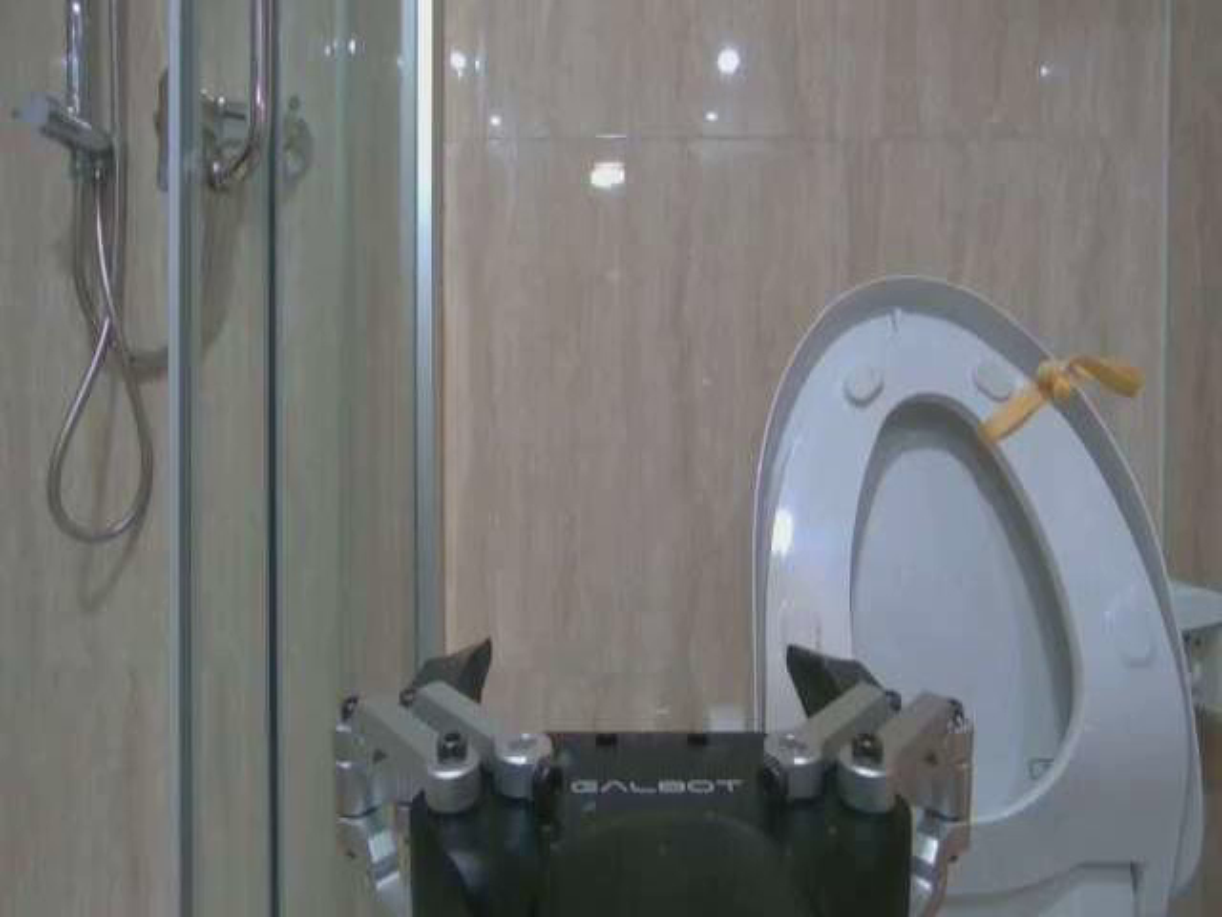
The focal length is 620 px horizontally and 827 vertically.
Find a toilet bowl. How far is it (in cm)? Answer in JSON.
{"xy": [986, 574], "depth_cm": 62.5}
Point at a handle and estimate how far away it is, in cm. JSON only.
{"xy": [226, 170], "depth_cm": 49.3}
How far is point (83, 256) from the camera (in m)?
0.884
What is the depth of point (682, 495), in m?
0.891
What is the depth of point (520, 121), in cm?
91.7
